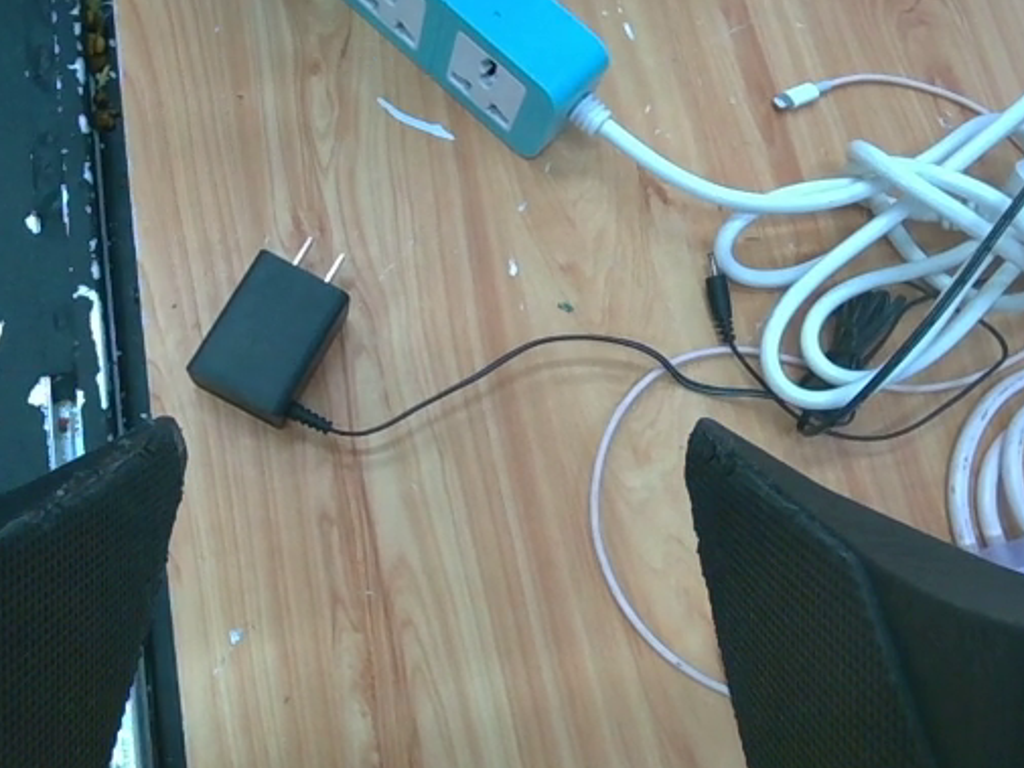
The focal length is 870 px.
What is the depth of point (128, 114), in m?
0.33
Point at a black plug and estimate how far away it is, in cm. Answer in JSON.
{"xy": [274, 331], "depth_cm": 28.7}
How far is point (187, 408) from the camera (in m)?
0.30
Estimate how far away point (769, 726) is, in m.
0.11
